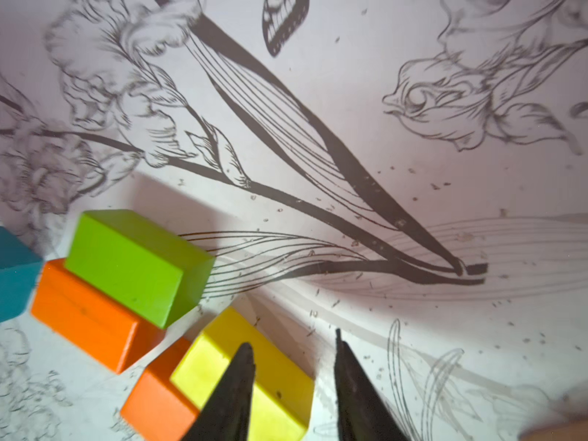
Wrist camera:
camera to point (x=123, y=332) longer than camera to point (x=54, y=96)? no
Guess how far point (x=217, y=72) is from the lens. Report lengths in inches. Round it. 5
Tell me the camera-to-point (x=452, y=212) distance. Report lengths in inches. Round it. 5
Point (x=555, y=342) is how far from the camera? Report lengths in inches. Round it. 4
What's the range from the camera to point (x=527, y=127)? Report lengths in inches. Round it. 4
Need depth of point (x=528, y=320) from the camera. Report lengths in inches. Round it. 5
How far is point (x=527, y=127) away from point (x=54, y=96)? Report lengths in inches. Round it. 10
